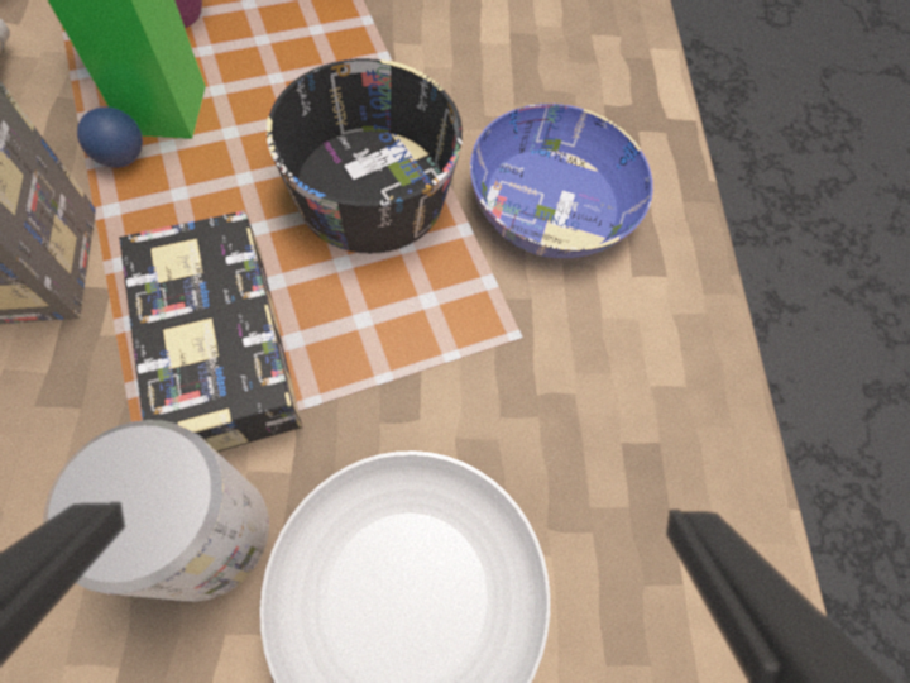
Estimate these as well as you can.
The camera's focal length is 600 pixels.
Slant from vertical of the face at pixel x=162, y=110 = 0 degrees
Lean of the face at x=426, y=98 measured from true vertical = 6 degrees
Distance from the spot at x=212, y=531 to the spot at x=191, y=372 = 12.0 centimeters
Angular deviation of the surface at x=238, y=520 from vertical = 0 degrees
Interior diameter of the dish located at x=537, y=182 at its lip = 13.6 centimeters
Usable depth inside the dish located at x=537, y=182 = 3.4 centimeters
